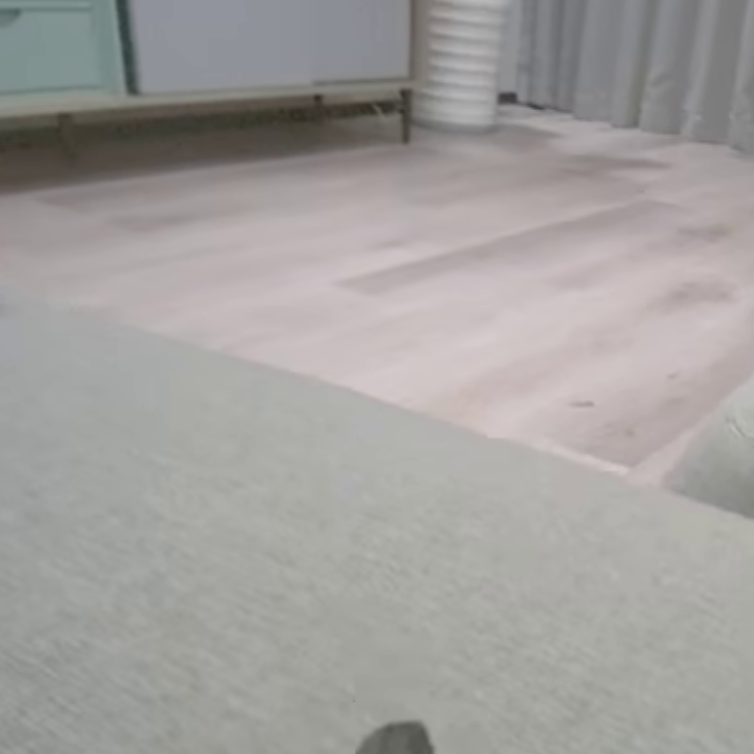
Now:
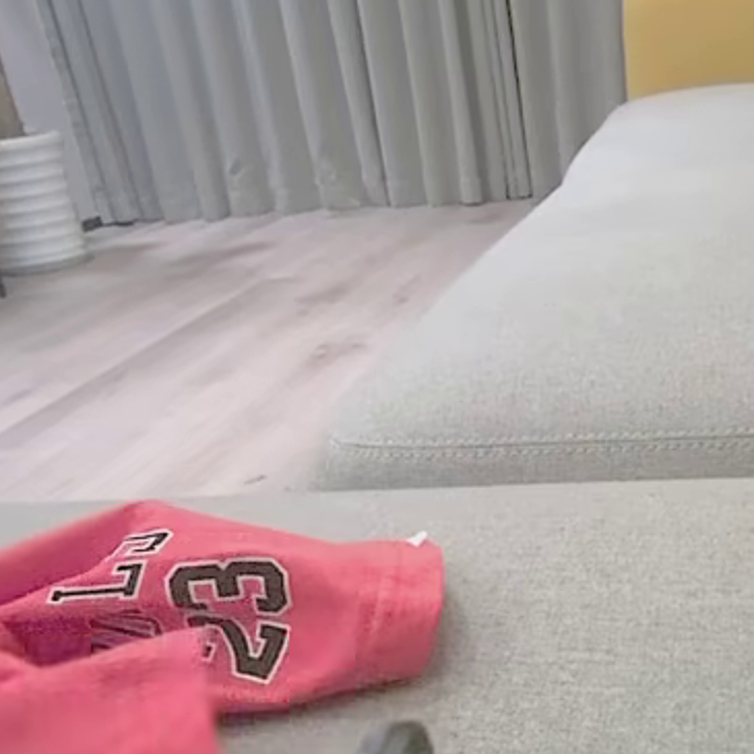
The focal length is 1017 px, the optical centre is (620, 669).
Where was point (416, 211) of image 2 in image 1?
out of view
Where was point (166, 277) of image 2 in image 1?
[559, 169]
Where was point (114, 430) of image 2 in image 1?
[464, 307]
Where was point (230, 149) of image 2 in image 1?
[659, 61]
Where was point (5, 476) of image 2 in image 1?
[350, 319]
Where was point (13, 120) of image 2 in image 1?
out of view
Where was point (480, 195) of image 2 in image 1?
out of view
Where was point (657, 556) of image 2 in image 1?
out of view
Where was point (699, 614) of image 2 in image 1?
out of view
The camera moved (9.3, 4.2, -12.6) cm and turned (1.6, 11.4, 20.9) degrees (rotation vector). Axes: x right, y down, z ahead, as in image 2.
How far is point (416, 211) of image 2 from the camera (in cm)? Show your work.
Match in image 1: out of view, so can't triangulate
Estimated depth: about 346.0 cm
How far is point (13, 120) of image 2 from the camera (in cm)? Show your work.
Match in image 1: out of view, so can't triangulate
Estimated depth: about 296.7 cm
